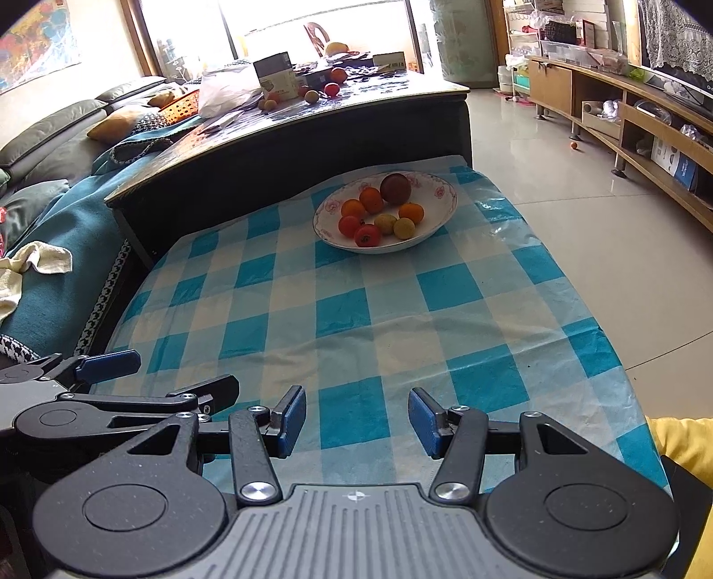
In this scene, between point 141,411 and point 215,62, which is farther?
point 215,62

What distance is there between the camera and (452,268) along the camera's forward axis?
0.339m

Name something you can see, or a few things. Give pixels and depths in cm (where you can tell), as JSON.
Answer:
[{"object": "white floral bowl", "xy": [439, 185], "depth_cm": 40.5}, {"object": "wooden TV stand", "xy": [624, 103]}, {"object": "teal-covered sofa", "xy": [66, 214]}, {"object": "blue checked cloth", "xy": [379, 311], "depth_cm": 32.5}, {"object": "dark red round fruit", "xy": [395, 187], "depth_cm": 41.2}, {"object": "dark coffee table", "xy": [289, 129], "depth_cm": 42.2}]

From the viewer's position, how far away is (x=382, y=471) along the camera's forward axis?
0.724 ft

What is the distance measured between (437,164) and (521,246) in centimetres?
21.6

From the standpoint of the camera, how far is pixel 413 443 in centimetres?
23.0

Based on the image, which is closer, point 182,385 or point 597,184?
point 182,385

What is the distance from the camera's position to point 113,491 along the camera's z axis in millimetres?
45

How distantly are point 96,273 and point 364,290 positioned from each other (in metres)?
0.455

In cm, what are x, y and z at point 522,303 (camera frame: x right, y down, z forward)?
(15.7, -1.1, 28.5)

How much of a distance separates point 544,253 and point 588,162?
3.831 ft

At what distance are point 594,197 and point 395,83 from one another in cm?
78.4

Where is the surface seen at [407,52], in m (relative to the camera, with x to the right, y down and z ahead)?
(0.430, -2.237, 2.143)

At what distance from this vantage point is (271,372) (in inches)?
12.16

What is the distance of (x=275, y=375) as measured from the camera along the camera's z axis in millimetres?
305

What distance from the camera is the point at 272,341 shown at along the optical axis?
13.19 inches

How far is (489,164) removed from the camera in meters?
1.122

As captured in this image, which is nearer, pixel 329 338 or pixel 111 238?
pixel 329 338
